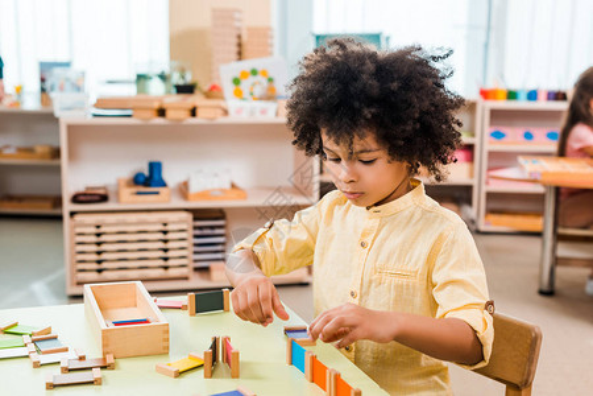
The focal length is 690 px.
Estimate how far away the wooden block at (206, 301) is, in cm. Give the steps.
Endpoints: (187, 305), (230, 300)
True size ~ 8.2 cm
Size in the image = sqrt((230 - 187)**2 + (305 - 300)**2) = 43 px
Distance = focal length * true size / size in the image = 690 * 8.2 / 43 = 131.6 cm
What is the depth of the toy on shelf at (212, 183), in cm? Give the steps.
Endpoints: (180, 191), (245, 190)
True size ~ 30.7 cm
Size in the image = sqrt((245 - 180)**2 + (191 - 190)**2) = 65 px
Distance = focal length * true size / size in the image = 690 * 30.7 / 65 = 325.9 cm
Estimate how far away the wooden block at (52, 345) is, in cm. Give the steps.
Endpoints: (36, 351), (68, 347)
True size ~ 5.1 cm
Size in the image = sqrt((68 - 36)**2 + (351 - 347)**2) = 32 px
Distance = focal length * true size / size in the image = 690 * 5.1 / 32 = 110.0 cm
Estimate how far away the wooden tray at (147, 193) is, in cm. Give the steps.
Endpoints: (117, 190), (170, 190)
True size ~ 24.2 cm
Size in the image = 170 - 117 = 53 px
Distance = focal length * true size / size in the image = 690 * 24.2 / 53 = 315.1 cm
